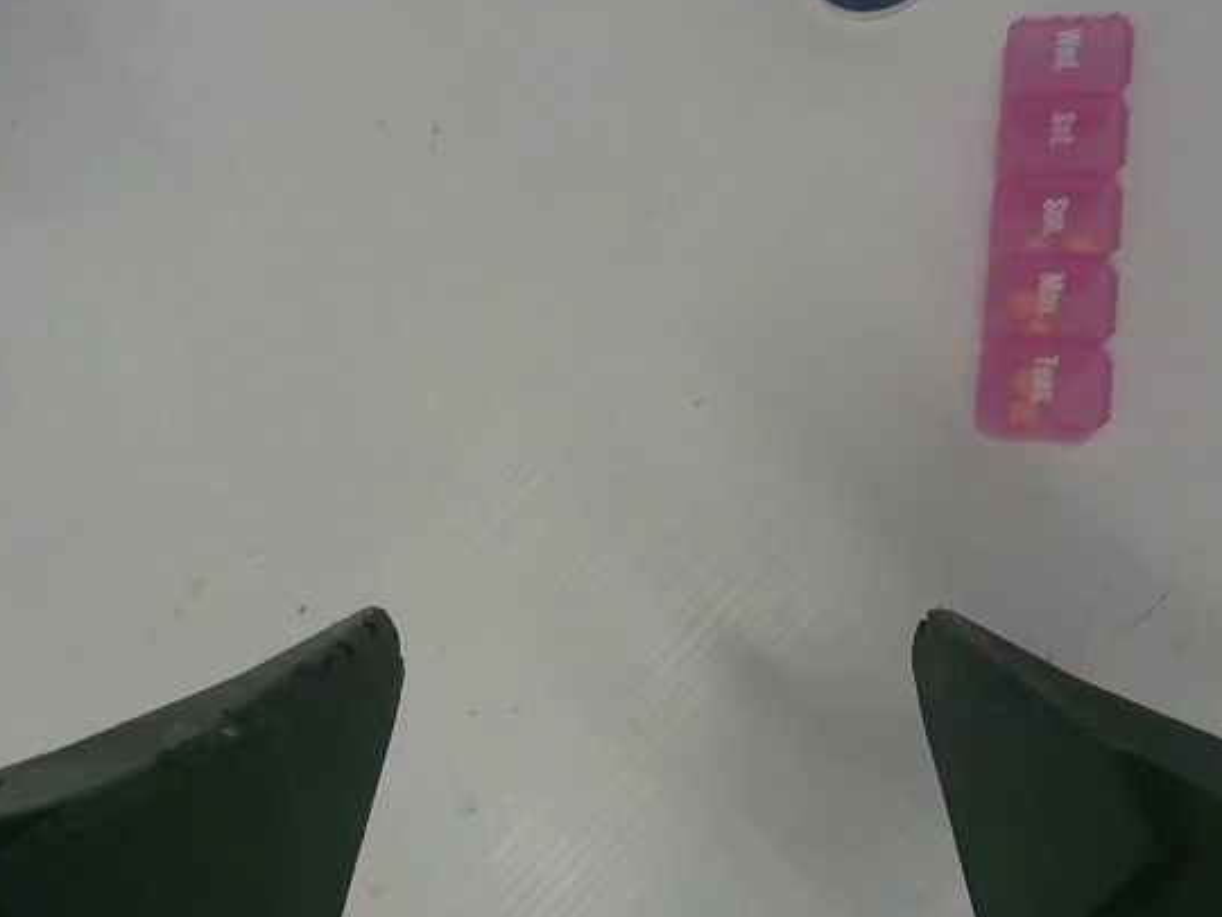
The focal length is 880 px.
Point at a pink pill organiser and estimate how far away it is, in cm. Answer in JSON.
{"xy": [1048, 372], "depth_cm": 27.6}
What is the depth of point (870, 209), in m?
0.321
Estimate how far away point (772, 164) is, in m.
0.333
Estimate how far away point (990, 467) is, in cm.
29.7
